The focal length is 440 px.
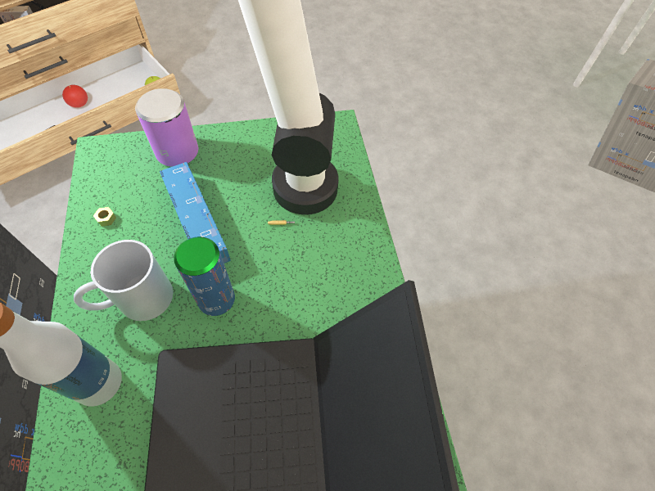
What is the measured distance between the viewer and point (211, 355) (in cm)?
58.1

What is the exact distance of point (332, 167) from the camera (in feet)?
2.371

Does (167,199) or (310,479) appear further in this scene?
(167,199)

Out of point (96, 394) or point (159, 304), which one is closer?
point (96, 394)

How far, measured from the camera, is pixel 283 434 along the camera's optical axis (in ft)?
1.753

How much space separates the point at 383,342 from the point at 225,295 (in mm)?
228

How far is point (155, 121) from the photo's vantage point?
664 millimetres

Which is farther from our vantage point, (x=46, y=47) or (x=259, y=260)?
(x=46, y=47)

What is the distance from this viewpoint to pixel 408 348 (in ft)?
1.459

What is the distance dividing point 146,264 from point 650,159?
72.4 cm

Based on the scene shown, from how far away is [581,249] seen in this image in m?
1.532

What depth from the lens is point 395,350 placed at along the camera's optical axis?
18.09 inches

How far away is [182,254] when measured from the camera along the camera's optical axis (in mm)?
518

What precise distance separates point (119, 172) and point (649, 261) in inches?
65.40

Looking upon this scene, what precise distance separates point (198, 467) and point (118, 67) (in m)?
1.664

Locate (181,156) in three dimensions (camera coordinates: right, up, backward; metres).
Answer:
(-0.245, 0.149, -0.737)

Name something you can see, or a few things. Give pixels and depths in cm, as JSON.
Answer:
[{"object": "can", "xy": [167, 126], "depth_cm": 67.6}, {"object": "mug", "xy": [124, 273], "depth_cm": 62.2}, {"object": "box", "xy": [191, 206], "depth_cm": 67.1}]

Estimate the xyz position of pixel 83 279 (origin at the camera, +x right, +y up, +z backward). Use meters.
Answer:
(-0.357, -0.050, -0.644)
